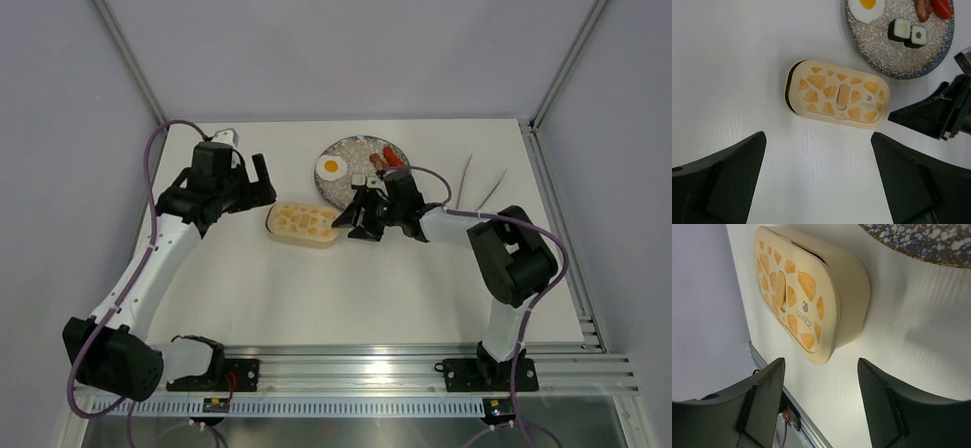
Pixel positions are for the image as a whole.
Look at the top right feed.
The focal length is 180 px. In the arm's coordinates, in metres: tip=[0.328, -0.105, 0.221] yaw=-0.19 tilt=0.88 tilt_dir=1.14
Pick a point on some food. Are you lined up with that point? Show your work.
Food: at (908, 32)
Spot straight below the gripper: (791, 121)
Gap right in the picture ~ 0.240 m
Gap up in the picture ~ 0.189 m
Picture right, in the arm's axes = (cos(yaw), sin(yaw)) = (cos(-0.19), sin(-0.19)) = (0.982, -0.189)
Picture up, in the arm's axes = (-sin(yaw), cos(yaw)) = (0.189, 0.982)
Move = gap right * picture right + gap up * picture up = 0.240 * (0.982, -0.189) + 0.189 * (0.189, 0.982) = (0.271, 0.140) m
New position = tip + move = (0.328, -0.105) + (0.271, 0.140) = (0.599, 0.035) m
Distance to move = sqrt(0.271**2 + 0.140**2) = 0.305 m
Lined up (within 0.02 m)? 0.305 >= 0.02, so no
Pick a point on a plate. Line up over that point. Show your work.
Plate: at (882, 53)
Spot straight below the gripper: (791, 121)
Gap right in the picture ~ 0.193 m
Gap up in the picture ~ 0.146 m
Picture right, in the arm's axes = (cos(yaw), sin(yaw)) = (cos(-0.19), sin(-0.19)) = (0.982, -0.189)
Picture up, in the arm's axes = (-sin(yaw), cos(yaw)) = (0.189, 0.982)
Move = gap right * picture right + gap up * picture up = 0.193 * (0.982, -0.189) + 0.146 * (0.189, 0.982) = (0.217, 0.107) m
New position = tip + move = (0.328, -0.105) + (0.217, 0.107) = (0.545, 0.002) m
Distance to move = sqrt(0.217**2 + 0.107**2) = 0.242 m
Lined up before the move (within 0.02 m)? 0.242 >= 0.02, so no
